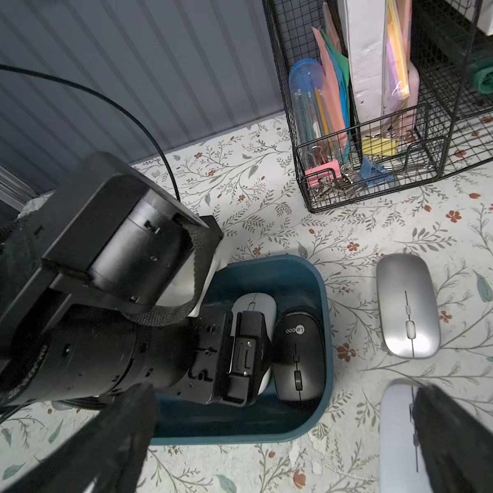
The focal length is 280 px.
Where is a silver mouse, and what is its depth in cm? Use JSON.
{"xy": [407, 300], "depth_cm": 28.8}
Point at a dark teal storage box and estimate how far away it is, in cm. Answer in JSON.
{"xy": [284, 276], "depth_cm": 33.2}
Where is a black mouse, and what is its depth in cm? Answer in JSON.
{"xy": [297, 341], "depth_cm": 28.9}
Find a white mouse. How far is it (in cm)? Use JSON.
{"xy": [256, 302], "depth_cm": 33.8}
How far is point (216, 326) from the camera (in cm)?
22.0
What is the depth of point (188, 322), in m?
0.218
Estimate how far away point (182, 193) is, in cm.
53.3
